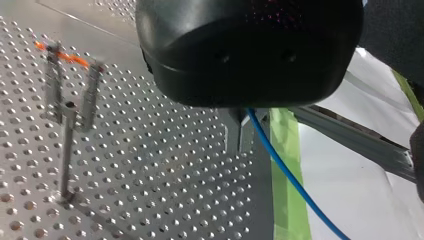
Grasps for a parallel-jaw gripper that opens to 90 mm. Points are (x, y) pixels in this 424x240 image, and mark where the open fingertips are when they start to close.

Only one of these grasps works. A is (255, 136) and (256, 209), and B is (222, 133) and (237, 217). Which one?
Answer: A

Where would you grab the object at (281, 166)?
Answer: [[290, 185], [302, 227]]

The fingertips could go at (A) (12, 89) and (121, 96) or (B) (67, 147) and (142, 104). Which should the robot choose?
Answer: A

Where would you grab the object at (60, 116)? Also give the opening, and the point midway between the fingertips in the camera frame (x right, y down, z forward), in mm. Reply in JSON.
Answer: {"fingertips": [[36, 77], [106, 104]], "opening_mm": 45, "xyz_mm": [-93, -25, 198]}

